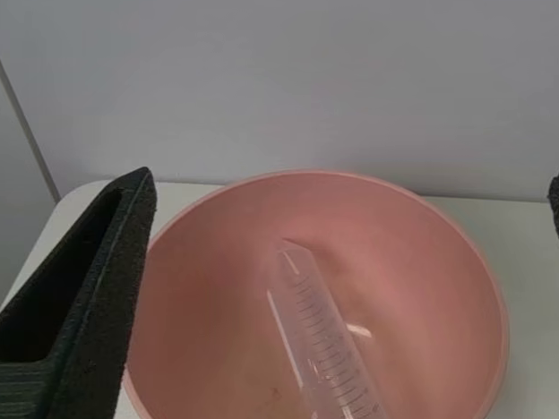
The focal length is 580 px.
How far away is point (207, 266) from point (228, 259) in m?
0.01

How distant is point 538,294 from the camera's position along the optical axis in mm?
313

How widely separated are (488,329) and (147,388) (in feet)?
0.43

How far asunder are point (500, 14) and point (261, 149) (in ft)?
0.51

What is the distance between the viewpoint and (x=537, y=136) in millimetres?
327

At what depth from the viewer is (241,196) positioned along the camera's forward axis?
10.83 inches

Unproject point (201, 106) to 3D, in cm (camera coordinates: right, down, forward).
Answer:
(-4.5, -6.0, 33.6)

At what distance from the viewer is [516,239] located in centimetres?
34.0

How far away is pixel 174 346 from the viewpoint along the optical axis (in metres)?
0.26

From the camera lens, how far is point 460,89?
310 millimetres

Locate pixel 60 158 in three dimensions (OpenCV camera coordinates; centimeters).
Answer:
(-14.1, -3.3, 37.8)

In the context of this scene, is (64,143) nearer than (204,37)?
No

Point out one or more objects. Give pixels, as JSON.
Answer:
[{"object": "emptied clear test tube", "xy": [330, 369]}]

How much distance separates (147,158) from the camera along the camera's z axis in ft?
1.21

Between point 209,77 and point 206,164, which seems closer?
point 209,77

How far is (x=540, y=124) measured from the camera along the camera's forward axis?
0.32 m

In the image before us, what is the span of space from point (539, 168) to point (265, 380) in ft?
0.68

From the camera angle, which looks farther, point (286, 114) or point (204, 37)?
point (286, 114)
